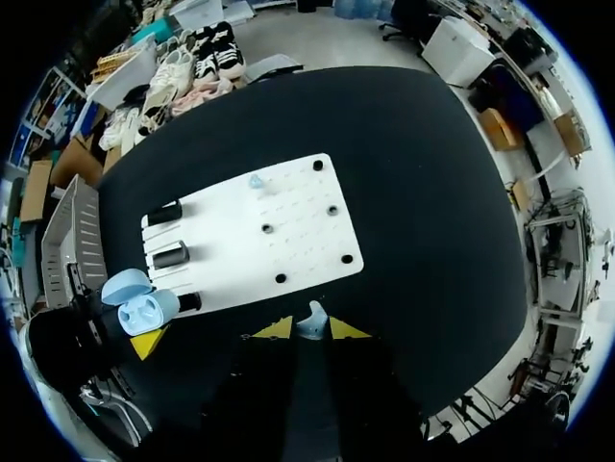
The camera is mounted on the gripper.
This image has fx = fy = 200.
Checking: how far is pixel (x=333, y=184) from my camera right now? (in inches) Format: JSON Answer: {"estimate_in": 9.7}
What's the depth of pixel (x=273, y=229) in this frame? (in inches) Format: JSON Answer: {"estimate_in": 9.5}
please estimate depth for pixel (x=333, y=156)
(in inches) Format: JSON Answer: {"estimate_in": 10.1}
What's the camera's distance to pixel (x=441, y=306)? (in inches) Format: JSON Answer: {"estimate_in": 9.9}
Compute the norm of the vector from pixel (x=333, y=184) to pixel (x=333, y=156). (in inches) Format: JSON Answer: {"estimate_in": 1.8}
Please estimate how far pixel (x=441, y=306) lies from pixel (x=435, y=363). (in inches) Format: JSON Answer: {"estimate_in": 4.1}
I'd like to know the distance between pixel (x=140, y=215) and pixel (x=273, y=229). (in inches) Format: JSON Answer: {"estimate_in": 9.2}
